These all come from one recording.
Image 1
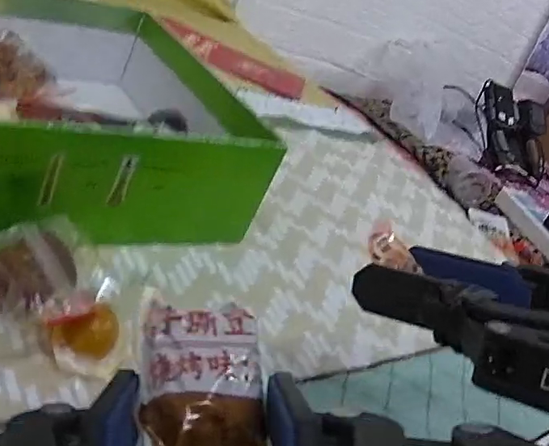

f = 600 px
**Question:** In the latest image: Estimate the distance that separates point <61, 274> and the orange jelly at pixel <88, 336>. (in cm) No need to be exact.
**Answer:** 3 centimeters

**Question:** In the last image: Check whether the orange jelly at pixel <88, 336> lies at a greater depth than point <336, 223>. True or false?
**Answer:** False

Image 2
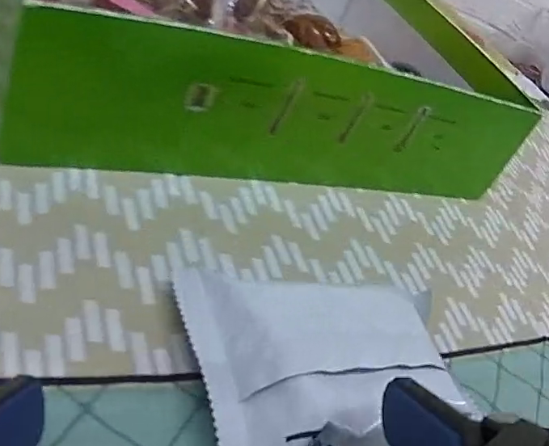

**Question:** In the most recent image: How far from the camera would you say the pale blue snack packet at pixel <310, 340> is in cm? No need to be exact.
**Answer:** 18 centimeters

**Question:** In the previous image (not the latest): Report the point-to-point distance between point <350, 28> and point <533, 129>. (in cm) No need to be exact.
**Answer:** 50 centimeters

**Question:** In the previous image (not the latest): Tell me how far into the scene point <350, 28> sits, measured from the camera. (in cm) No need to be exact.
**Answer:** 105 centimeters

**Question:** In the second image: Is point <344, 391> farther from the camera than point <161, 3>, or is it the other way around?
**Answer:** Point <161, 3>

